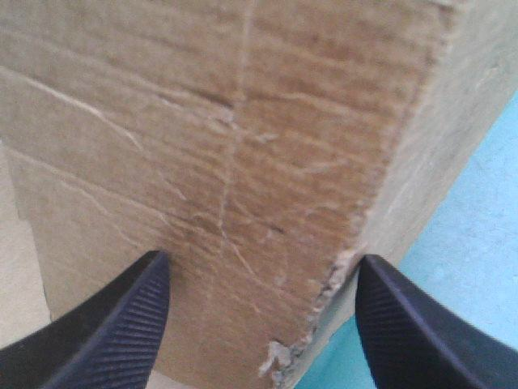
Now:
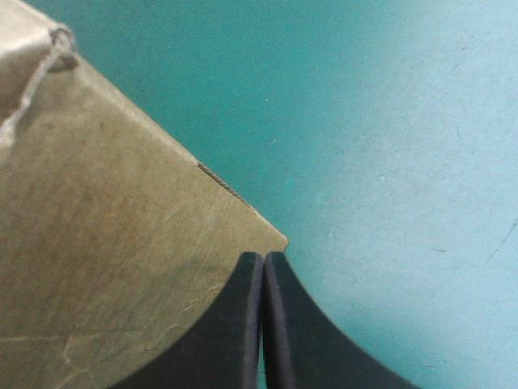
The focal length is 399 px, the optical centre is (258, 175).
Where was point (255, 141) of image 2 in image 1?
hidden
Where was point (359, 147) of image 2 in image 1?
[495, 242]
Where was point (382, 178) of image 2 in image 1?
[514, 281]
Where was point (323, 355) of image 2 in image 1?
on the gripper
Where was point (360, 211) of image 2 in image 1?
[482, 306]
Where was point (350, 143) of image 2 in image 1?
[485, 233]
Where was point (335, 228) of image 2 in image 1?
hidden
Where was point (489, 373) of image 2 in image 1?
out of view
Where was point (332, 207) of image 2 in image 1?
[450, 290]
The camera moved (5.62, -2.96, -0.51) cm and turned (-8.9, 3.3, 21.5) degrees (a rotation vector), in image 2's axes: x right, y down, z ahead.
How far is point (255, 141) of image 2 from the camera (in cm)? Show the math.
Match in image 1: hidden, so can't triangulate
Depth ≈ 25.5 cm
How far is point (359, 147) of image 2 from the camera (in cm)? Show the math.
Match in image 1: (495, 242)
Lens distortion: small
With the camera's turn undone = (495, 242) rotated by (8.9, -3.3, -21.5) degrees = (462, 95)
Disparity in x = 462 - 359 = 103 px
Pixels from centre = 462 - 258 = 204 px
Depth = (focal length * move right - pixels from centre * move ahead) / disparity = (399 * 5.62 - 204 * (-0.51)) / 103 = (2242.38 - (-104.04)) / 103 = 2346.42 / 103 = 22.8 cm
